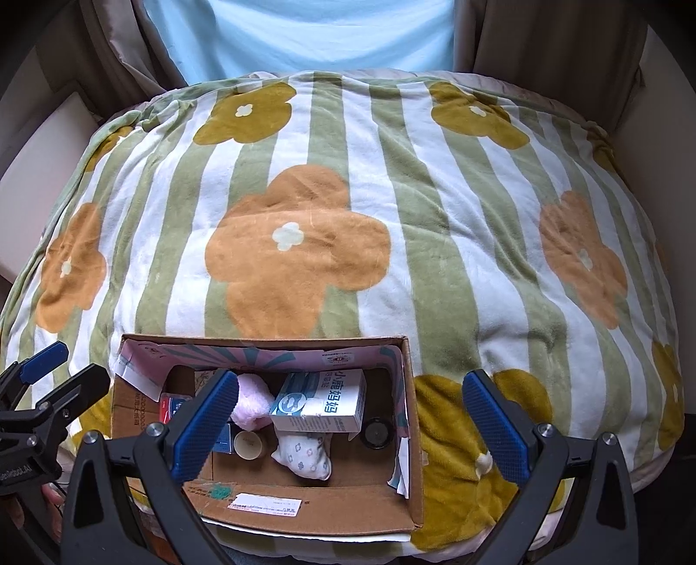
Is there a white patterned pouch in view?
yes
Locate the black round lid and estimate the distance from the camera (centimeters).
[376, 433], 22.8 cm
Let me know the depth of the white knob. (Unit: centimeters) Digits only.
no white knob in this image
